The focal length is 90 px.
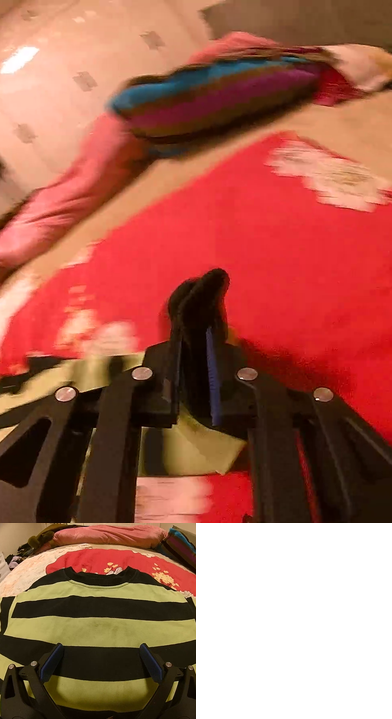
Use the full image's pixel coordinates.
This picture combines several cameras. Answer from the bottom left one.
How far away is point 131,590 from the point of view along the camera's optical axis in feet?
0.502

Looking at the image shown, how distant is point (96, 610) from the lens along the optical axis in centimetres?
13.2

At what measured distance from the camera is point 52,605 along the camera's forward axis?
141mm

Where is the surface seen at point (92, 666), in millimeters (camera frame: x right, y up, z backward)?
(-6, -49, -90)

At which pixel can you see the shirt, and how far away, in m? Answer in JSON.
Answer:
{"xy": [101, 628], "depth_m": 0.116}

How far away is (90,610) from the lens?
133 millimetres

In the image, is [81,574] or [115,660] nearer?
[115,660]

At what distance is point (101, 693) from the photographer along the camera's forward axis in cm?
7.4

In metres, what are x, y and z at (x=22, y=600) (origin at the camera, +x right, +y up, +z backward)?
(-0.177, 0.047, -0.159)

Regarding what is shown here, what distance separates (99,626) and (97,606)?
34 mm

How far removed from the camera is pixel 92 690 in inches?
2.99

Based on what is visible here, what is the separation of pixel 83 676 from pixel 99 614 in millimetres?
83

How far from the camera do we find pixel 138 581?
0.530ft

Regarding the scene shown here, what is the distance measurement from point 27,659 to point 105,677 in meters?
0.100

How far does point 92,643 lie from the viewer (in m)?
0.106

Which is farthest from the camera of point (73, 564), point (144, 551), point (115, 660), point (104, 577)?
point (144, 551)

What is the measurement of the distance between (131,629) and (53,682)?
11.5 cm

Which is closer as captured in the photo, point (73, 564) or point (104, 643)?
point (104, 643)
